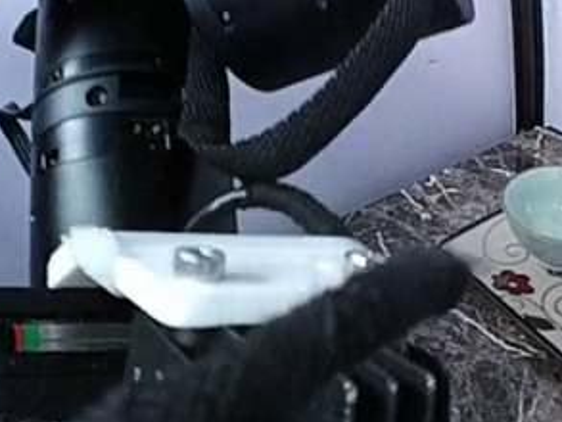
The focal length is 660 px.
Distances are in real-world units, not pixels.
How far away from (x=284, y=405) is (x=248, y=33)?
106 millimetres

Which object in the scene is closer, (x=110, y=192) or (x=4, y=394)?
(x=4, y=394)

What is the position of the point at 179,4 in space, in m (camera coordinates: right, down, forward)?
(-0.026, -0.055, 0.167)

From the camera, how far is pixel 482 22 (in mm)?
781

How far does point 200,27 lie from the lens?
0.151 metres

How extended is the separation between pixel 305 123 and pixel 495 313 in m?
0.472

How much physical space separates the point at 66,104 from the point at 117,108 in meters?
0.015

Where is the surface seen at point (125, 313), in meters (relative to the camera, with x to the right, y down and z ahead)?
(-0.032, 0.021, 0.133)

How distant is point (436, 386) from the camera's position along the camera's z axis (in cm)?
6.8

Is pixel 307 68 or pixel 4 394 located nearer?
pixel 4 394

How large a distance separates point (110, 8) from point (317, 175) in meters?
0.596

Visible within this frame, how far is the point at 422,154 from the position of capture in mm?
815

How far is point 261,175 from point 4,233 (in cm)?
54.5

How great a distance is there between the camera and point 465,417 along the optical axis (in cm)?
48.0

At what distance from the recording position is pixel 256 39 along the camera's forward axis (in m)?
0.150

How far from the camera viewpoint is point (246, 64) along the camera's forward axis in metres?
0.155

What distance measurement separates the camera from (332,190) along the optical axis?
77.1 cm

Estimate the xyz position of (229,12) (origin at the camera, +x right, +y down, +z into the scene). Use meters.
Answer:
(-0.011, -0.046, 0.147)

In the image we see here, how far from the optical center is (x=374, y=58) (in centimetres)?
13.5

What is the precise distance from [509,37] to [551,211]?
31.3cm
